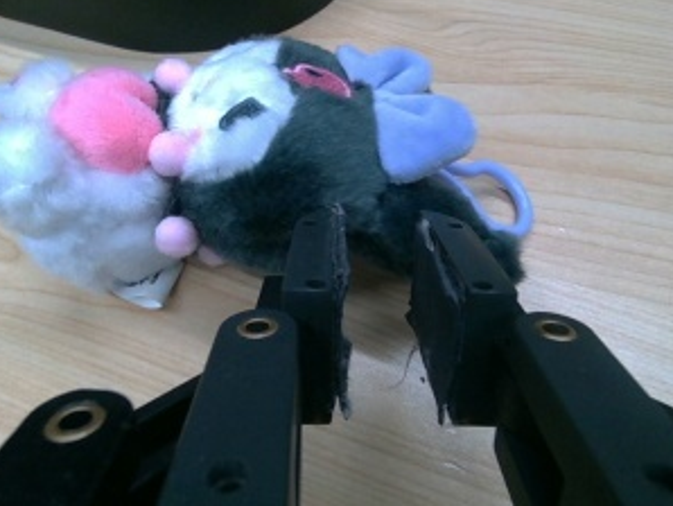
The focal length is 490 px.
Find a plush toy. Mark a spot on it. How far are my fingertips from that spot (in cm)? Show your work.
Where the fingertips would meet: pixel (376, 263), depth ≈ 11.2 cm
Plush toy: pixel (64, 181), depth ≈ 10.7 cm
Forward = object depth - fingertip depth = 10.7 - 11.2 = -0.5 cm
Right of the fingertips ≈ -6.9 cm
Down from the fingertips ≈ -1.8 cm
Straight-line distance = √(forward² + right² + down²) = √((-0.5)² + (-6.9)² + (-1.8)²) = 7.1 cm
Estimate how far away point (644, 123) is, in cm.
17.9
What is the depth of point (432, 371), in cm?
8.7
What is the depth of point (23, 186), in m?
0.102
